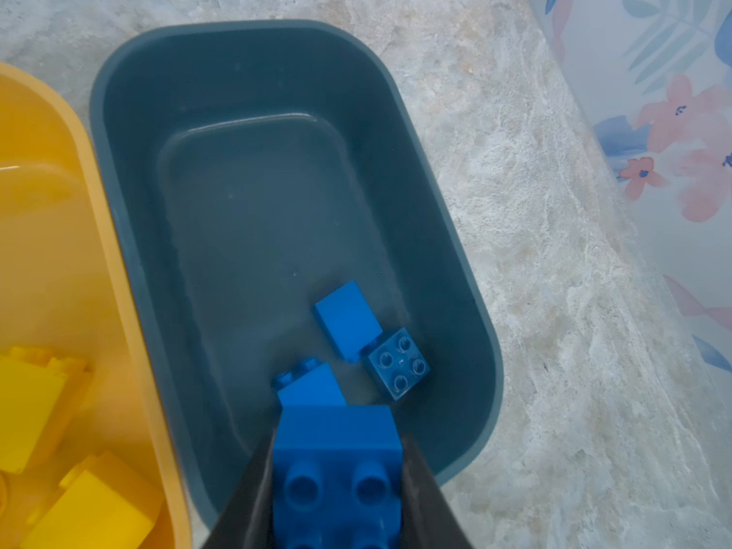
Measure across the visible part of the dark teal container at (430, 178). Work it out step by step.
Physical span ~ 16.4 cm
Edge pixels: (135, 300), (450, 216)
Span in the image = sqrt((450 - 135)**2 + (300 - 216)**2) = 326 px
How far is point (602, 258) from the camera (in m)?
0.32
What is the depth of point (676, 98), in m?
0.35
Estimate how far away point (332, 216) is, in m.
0.24
